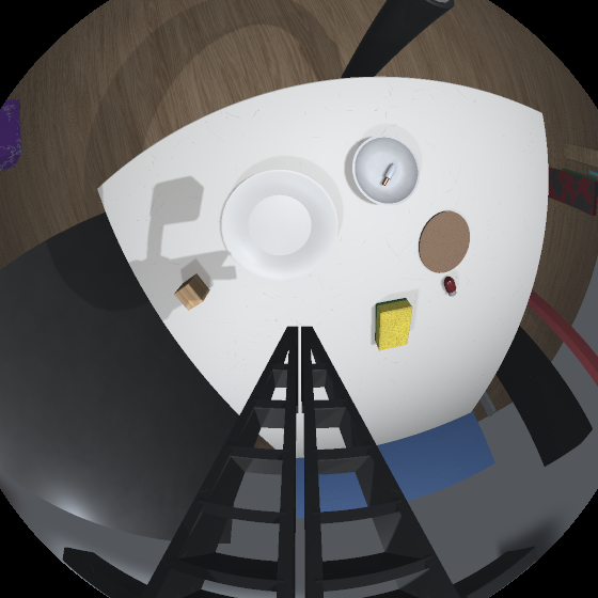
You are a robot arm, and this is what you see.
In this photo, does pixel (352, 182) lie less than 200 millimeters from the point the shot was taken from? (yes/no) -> No
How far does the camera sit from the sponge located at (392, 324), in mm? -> Approximately 332 millimeters.
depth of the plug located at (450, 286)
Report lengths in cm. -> 30.6 centimeters.
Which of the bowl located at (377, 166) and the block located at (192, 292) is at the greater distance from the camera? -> The block is more distant.
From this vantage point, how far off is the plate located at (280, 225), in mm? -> 272 millimeters from the camera.
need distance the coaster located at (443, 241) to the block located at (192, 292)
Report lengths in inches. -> Close to 15.0 inches.
